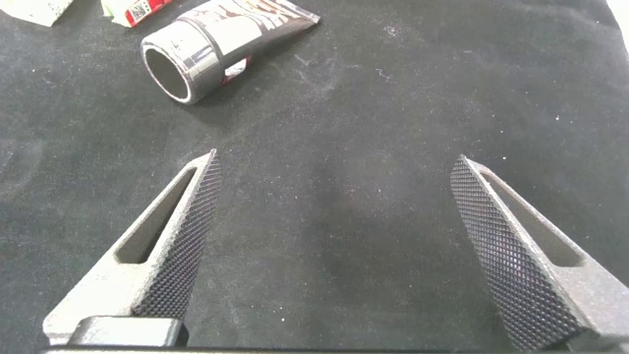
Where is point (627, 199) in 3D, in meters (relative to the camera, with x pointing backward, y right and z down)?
(-0.263, 0.262, 0.016)

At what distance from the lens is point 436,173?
0.29 meters

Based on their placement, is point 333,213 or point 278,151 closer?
point 333,213

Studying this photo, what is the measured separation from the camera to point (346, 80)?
0.34 metres

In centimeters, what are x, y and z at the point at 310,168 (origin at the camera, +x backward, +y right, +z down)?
(-29.9, -0.2, -1.1)

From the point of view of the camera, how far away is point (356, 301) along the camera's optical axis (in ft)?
0.80

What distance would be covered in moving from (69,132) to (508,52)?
479 mm

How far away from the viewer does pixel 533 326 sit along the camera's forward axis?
0.08 metres

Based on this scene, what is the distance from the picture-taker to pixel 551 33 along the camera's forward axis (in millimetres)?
350

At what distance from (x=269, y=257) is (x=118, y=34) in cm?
34.5

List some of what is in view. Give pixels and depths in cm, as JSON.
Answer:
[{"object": "black tube", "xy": [221, 44], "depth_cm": 30.9}]

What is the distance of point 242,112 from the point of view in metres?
0.33

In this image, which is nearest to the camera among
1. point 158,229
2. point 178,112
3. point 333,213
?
point 158,229

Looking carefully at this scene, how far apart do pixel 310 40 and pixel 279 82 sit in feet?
0.22

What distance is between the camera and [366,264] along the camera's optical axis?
0.842 ft

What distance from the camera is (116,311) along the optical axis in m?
0.07

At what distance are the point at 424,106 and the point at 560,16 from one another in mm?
210

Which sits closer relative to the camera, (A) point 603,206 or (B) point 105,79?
(A) point 603,206
